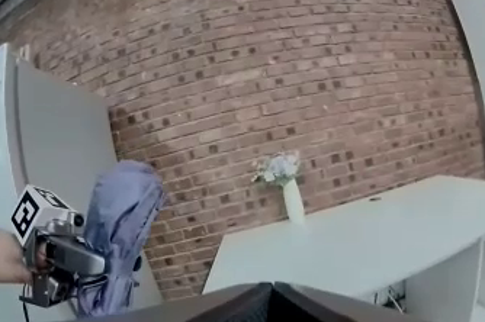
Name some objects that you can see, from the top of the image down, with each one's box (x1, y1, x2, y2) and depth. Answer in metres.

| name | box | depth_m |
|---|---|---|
| flower bouquet | [253, 152, 305, 223] | 0.883 |
| white vase | [282, 180, 305, 225] | 0.939 |

